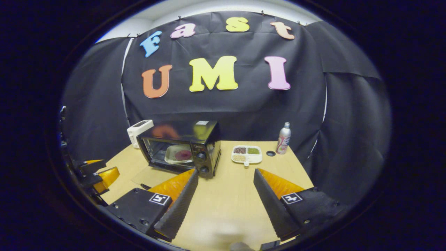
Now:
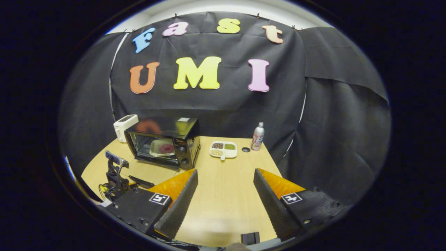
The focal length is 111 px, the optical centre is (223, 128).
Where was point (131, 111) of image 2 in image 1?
[146, 117]
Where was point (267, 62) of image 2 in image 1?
[284, 59]
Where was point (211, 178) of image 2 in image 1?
[234, 187]
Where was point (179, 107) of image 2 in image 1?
[197, 110]
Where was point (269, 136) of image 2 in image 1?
[294, 137]
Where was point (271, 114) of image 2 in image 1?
[295, 113]
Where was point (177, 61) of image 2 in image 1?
[190, 63]
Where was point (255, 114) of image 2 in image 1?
[278, 114]
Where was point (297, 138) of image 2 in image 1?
[321, 138]
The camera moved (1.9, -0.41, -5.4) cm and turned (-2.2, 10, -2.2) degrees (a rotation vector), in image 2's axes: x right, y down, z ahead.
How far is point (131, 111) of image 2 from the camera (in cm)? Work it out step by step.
Same point in image 1: (146, 117)
Lens distortion: too large to triangulate
Estimated depth ≈ 74.5 cm
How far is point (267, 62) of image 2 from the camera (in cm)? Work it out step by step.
Same point in image 1: (284, 59)
Lens distortion: too large to triangulate
Estimated depth ≈ 64.2 cm
